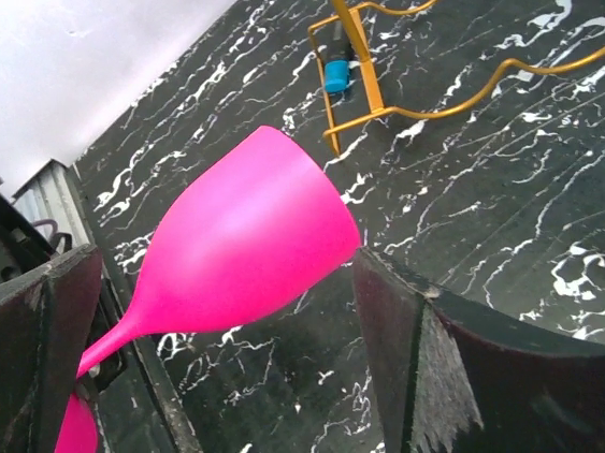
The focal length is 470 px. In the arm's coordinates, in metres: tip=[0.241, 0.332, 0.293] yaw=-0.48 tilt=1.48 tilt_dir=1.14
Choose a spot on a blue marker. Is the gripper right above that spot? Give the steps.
Blue marker: at (337, 53)
Where the gripper would land: (418, 398)
Offset right in the picture ~ -0.004 m
Offset up in the picture ~ 0.362 m
Picture right, in the arm's axes = (cos(yaw), sin(yaw)) = (cos(-0.48), sin(-0.48)) = (0.887, -0.462)
Picture up, in the arm's axes = (-sin(yaw), cos(yaw)) = (0.462, 0.887)
Move = offset right * picture right + offset up * picture up = -0.004 * (0.887, -0.462) + 0.362 * (0.462, 0.887) = (0.164, 0.323) m
Target = tip + move = (0.241, 0.332) + (0.164, 0.323) = (0.405, 0.655) m
Distance to move = sqrt(0.164**2 + 0.323**2) = 0.362 m
Lined up (within 0.02 m)? 0.362 >= 0.02, so no
